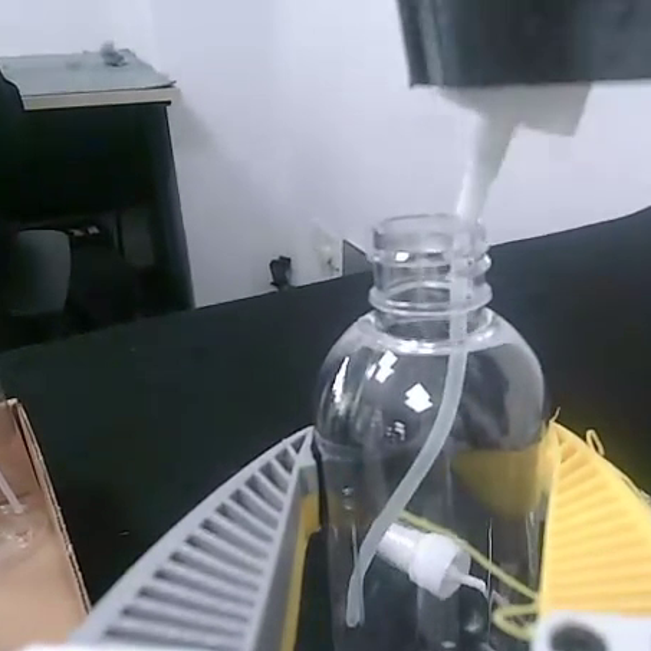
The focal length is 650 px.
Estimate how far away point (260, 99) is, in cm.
163.2
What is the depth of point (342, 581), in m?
0.121
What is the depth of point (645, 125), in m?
0.815
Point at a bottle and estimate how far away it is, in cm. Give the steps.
Position in the image: (457, 559)
Endpoints: (315, 452), (539, 452)
Apparent size = 539 − 315 = 224 px
Physical size ≈ 4.1 cm
Depth = focal length × physical size / apparent size = 650 × 4.1 / 224 = 11.9 cm
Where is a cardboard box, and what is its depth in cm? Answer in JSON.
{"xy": [29, 602], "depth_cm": 26.6}
